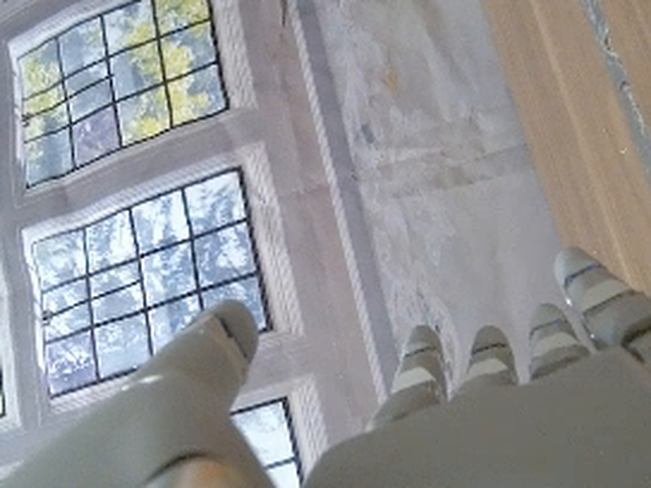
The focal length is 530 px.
Say the depth of the surface at (x=295, y=194). Use inches.
Approximately 23.1 inches.
Say the depth of the surface at (x=616, y=77). Use inches.
Approximately 10.5 inches.
Say the depth of the surface at (x=278, y=39). Use inches.
Approximately 24.6 inches.
Say the depth of the surface at (x=10, y=106). Use inches.
Approximately 28.6 inches.
Say the depth of the surface at (x=75, y=80). Use inches.
Approximately 27.5 inches.
Say the depth of the surface at (x=360, y=118). Use inches.
Approximately 23.1 inches.
